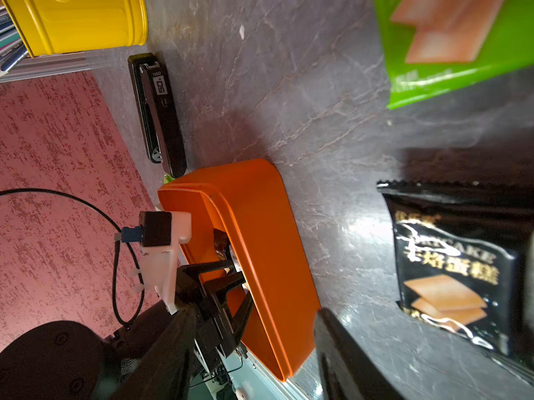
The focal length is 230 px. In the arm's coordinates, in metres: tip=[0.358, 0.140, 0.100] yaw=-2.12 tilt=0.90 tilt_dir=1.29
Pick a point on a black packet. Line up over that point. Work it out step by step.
Black packet: at (463, 228)
Where the gripper would land: (365, 223)
Error right in the image ≈ 0.038 m
Error up in the image ≈ 0.036 m (measured in the arm's xy plane; from this camera angle, the point appears below the landing spot)
Image right, in the arm's axes = (cos(yaw), sin(yaw)) = (cos(-2.12), sin(-2.12)) = (-0.522, -0.853)
Image up, in the arm's axes = (-sin(yaw), cos(yaw)) = (0.853, -0.522)
Move = error right · image right + error up · image up = 0.038 · (-0.522, -0.853) + 0.036 · (0.853, -0.522) = (0.011, -0.051) m
Target = tip + move = (0.358, 0.140) + (0.011, -0.051) = (0.369, 0.089) m
Distance to move = √(0.011² + (-0.051)²) = 0.052 m
Lined up before the move (within 0.02 m)? 0.052 ≥ 0.02, so no
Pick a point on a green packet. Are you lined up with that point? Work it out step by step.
Green packet: at (514, 38)
Where the gripper would land: (365, 223)
Error right in the image ≈ 0.022 m
Error up in the image ≈ 0.093 m
Image right, in the arm's axes = (cos(yaw), sin(yaw)) = (cos(-2.12), sin(-2.12)) = (-0.522, -0.853)
Image up, in the arm's axes = (-sin(yaw), cos(yaw)) = (0.853, -0.522)
Move = error right · image right + error up · image up = 0.022 · (-0.522, -0.853) + 0.093 · (0.853, -0.522) = (0.068, -0.067) m
Target = tip + move = (0.358, 0.140) + (0.068, -0.067) = (0.426, 0.073) m
Distance to move = √(0.068² + (-0.067)²) = 0.095 m
Lined up (within 0.02 m)? 0.095 ≥ 0.02, so no
